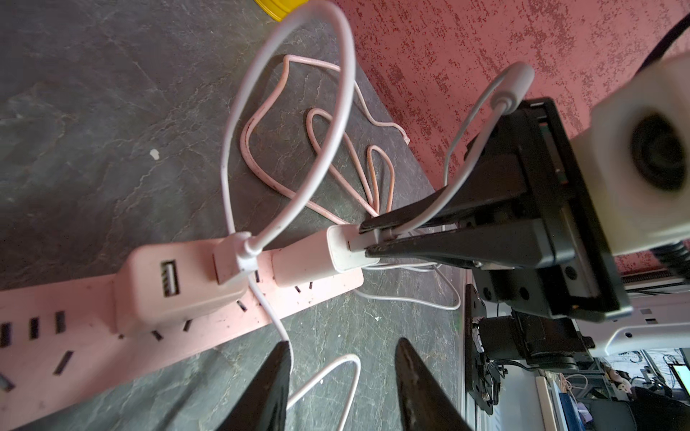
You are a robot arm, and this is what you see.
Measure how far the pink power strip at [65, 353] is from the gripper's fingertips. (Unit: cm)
11 centimeters
